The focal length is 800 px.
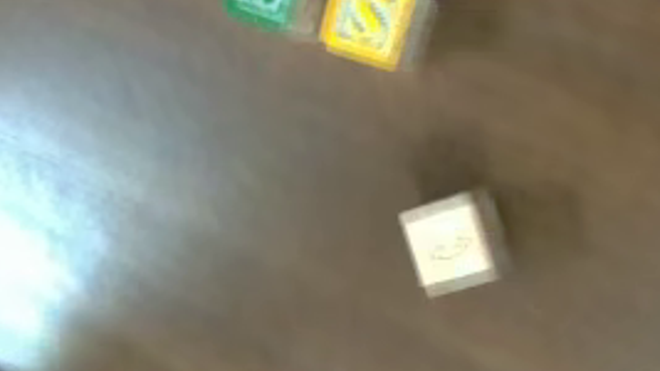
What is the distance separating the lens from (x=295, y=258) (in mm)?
367

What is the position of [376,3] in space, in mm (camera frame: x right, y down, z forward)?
(18, -67, 310)

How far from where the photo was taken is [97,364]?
417mm

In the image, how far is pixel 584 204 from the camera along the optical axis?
31.6 cm

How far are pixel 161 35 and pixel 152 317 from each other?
0.446 ft

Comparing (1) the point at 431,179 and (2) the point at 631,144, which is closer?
(2) the point at 631,144

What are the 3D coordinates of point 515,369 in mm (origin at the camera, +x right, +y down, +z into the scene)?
(79, 78, 332)

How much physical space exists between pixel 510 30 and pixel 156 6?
0.163 meters

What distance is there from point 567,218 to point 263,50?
0.151 metres

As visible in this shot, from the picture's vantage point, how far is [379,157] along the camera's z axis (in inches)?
13.69

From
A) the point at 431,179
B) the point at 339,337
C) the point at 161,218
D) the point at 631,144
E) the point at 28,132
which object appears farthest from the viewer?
the point at 28,132

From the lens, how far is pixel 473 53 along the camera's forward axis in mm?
329

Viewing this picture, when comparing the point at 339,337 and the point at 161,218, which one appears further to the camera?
the point at 161,218

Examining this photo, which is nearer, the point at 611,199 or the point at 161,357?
the point at 611,199

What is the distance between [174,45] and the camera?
1.250 feet

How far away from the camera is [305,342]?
36.9 cm

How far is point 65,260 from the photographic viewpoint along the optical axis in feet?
1.369

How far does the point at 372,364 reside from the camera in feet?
1.171

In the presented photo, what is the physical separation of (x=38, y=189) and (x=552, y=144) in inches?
10.18

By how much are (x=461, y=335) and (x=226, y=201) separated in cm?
12.5

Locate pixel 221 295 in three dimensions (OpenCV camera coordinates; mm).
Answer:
(-52, 53, 384)

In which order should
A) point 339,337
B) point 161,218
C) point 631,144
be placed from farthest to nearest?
1. point 161,218
2. point 339,337
3. point 631,144

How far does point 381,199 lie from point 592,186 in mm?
88
